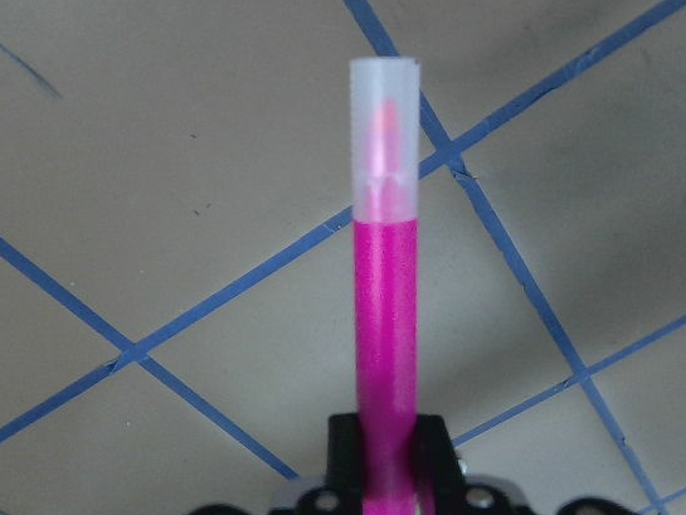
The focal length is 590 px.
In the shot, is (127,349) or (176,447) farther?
(176,447)

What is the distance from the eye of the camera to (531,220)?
1.235ft

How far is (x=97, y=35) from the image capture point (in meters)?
0.278

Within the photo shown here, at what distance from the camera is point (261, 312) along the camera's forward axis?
15.19 inches

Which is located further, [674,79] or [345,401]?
[345,401]

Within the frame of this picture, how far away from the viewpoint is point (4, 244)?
33.1 cm

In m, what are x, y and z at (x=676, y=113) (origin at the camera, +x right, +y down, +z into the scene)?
(0.200, -0.086, 0.348)

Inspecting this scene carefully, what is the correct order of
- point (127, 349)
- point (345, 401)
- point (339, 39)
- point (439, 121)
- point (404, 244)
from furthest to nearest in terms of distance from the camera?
point (345, 401)
point (127, 349)
point (439, 121)
point (339, 39)
point (404, 244)

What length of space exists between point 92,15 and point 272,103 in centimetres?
9.4

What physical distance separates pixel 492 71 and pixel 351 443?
241 millimetres

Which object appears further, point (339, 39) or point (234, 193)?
point (234, 193)

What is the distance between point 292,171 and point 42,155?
13.2cm

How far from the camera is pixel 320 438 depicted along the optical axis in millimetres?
464

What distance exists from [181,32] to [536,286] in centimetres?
28.0

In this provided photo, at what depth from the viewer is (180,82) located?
11.65 inches

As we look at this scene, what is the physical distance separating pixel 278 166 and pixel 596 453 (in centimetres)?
40.3

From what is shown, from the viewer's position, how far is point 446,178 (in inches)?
13.75

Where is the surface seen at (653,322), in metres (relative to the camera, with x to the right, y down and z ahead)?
(0.236, 0.050, 0.446)

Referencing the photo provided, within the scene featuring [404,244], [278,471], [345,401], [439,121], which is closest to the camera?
[404,244]

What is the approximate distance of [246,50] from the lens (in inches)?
11.48

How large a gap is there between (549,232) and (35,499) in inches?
16.91

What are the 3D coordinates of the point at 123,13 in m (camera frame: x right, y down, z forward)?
(-0.104, -0.116, 0.274)

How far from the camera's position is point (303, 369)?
420 millimetres
